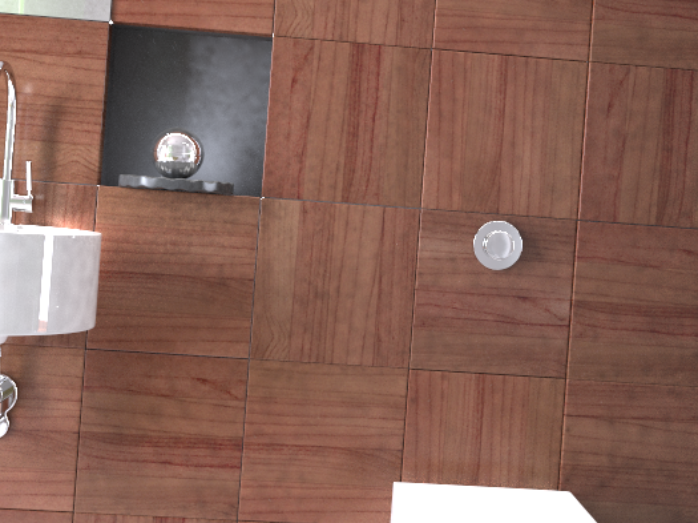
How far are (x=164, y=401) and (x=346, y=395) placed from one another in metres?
0.36

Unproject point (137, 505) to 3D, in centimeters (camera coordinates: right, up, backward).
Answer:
(-41, -47, -234)

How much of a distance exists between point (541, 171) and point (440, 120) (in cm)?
23

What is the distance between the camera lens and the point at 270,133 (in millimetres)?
2313

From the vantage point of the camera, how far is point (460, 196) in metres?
2.33

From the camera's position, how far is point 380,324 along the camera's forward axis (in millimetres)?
2342

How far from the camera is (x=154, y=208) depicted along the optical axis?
7.58 ft

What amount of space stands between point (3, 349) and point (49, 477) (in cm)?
26

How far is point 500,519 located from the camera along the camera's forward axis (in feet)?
6.62

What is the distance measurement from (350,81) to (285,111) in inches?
5.5

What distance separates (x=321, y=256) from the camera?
7.64 ft

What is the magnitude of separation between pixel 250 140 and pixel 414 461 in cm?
73

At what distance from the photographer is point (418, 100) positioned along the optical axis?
232 centimetres

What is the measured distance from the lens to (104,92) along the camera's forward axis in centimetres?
230

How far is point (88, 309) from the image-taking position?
2.07 metres

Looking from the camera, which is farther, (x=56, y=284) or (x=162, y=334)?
(x=162, y=334)

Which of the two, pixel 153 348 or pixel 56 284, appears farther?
pixel 153 348

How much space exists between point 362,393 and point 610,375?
1.64ft

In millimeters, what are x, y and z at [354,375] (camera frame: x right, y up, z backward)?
(11, -225, -2344)

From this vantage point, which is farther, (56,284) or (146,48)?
(146,48)

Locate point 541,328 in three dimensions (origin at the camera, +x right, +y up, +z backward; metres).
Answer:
(0.39, -0.13, -2.35)
